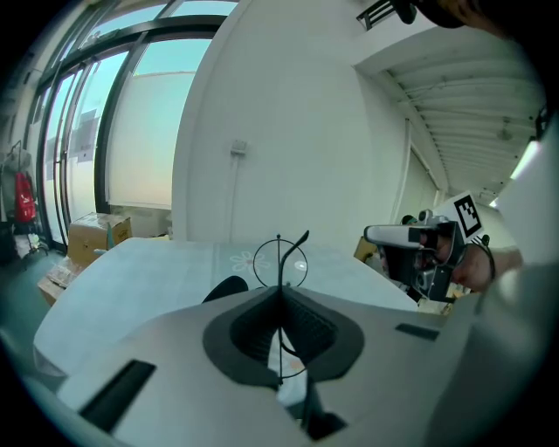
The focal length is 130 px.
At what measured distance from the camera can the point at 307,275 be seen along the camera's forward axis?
47.2 cm

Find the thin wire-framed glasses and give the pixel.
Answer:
(279, 261)

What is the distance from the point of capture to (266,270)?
18.33 inches

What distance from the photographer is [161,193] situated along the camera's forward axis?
843 mm

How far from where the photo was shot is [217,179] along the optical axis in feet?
2.358

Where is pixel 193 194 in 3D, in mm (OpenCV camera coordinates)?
(-512, -168, 695)

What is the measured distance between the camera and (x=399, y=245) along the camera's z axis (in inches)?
5.53

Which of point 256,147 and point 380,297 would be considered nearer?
point 380,297

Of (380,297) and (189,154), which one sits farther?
(189,154)

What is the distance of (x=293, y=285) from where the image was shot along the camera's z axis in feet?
1.338

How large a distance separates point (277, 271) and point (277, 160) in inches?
26.33

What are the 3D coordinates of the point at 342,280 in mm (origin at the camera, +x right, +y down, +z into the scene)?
(245, 227, 459)

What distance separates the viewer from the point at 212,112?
57.7 cm

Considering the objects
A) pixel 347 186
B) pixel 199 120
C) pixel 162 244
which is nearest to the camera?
pixel 162 244

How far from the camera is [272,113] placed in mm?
693

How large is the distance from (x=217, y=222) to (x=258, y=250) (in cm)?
37.9

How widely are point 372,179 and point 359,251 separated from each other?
2.649 feet

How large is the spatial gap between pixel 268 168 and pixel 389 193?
59.41 inches
